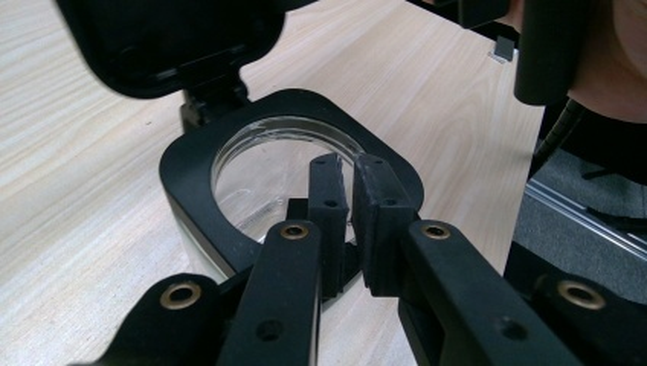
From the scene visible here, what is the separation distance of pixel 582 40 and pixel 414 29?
0.250 m

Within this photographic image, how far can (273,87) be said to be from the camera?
264 millimetres

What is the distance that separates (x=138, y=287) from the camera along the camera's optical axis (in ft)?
0.521

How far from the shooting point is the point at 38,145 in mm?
195

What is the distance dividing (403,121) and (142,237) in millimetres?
202

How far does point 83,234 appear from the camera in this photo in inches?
6.66

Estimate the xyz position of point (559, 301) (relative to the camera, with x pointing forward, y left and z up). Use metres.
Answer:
(0.055, -0.039, -0.020)

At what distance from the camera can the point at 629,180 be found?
49.84 inches

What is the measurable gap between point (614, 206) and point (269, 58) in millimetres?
1405

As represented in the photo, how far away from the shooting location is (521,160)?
0.869 ft

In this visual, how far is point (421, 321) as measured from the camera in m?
0.070

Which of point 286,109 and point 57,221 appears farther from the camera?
point 57,221

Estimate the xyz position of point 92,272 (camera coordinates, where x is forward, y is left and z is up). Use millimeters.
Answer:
(159, 112, -43)

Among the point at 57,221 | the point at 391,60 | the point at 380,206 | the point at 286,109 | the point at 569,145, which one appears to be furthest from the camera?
the point at 569,145

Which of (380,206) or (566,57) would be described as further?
(566,57)

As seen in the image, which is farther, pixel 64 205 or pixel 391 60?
pixel 391 60

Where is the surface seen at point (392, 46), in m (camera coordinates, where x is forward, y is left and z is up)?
(0.335, -0.070, 0.139)

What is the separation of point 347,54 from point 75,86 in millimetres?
218

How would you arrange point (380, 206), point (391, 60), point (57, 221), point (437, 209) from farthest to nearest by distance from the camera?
point (391, 60) > point (437, 209) > point (57, 221) > point (380, 206)

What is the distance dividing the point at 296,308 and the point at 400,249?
0.035 m

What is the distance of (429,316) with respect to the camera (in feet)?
0.228

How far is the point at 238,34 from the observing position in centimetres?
12.2

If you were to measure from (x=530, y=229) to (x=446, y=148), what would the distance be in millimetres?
985
